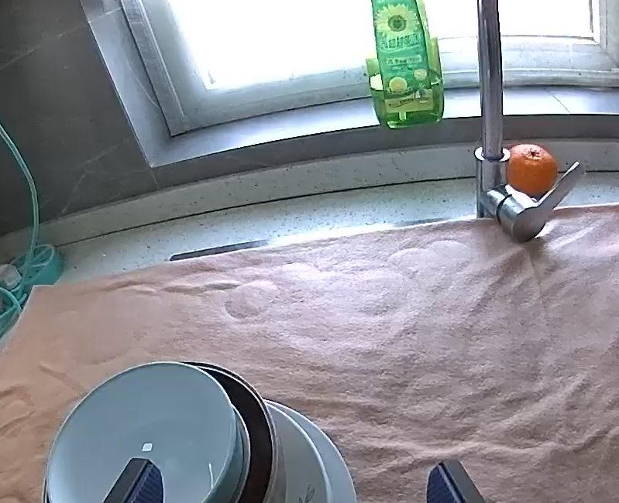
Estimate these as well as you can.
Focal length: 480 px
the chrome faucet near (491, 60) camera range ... 39.3cm.
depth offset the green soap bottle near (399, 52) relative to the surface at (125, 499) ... 43.0cm.
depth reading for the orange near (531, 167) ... 52.9cm.
